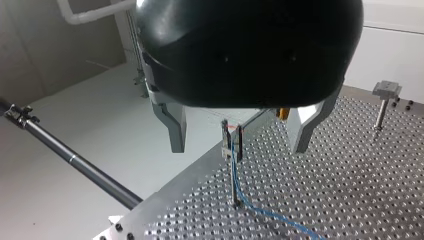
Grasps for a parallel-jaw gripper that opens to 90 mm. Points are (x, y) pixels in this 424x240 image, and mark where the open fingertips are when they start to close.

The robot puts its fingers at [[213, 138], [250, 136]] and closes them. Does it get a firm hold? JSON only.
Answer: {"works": true}

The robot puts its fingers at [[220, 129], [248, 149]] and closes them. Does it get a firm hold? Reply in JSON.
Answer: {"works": true}

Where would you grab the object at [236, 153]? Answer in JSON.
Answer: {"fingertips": [[220, 132], [245, 146]]}

